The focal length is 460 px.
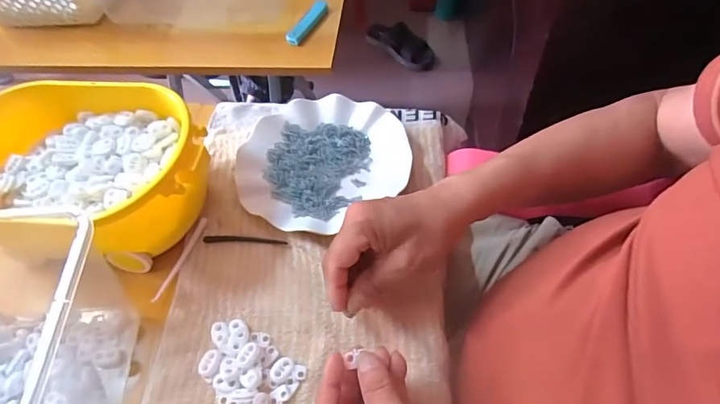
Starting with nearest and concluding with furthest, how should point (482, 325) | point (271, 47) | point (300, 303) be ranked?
point (482, 325) → point (300, 303) → point (271, 47)

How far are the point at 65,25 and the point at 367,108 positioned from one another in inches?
20.24

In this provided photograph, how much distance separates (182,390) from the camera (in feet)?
1.253

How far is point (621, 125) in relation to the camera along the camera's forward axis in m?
0.399

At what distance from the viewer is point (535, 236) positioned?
1.611 ft

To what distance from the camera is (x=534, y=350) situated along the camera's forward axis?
1.030ft

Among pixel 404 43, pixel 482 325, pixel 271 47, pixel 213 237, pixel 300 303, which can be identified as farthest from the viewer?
pixel 404 43

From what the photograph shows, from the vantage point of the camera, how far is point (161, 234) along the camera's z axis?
42.8cm

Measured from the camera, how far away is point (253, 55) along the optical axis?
63.6 cm

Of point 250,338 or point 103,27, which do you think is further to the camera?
point 103,27

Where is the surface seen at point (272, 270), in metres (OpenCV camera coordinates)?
(-0.084, 0.065, 0.438)

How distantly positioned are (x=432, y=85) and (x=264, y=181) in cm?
94.4

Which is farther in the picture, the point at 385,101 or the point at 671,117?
the point at 385,101

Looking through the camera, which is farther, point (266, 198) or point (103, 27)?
point (103, 27)

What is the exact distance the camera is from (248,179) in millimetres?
480

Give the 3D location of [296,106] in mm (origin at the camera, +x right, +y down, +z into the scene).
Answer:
(-76, -114, 547)

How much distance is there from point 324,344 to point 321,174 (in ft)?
0.610

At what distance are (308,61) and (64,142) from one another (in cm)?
30.9

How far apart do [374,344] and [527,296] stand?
13.5 centimetres

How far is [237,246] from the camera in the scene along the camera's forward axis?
0.456 m

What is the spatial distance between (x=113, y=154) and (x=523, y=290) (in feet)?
1.296

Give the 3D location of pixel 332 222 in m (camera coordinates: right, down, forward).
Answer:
(-0.027, 0.020, 0.446)

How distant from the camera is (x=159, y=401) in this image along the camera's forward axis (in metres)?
0.378
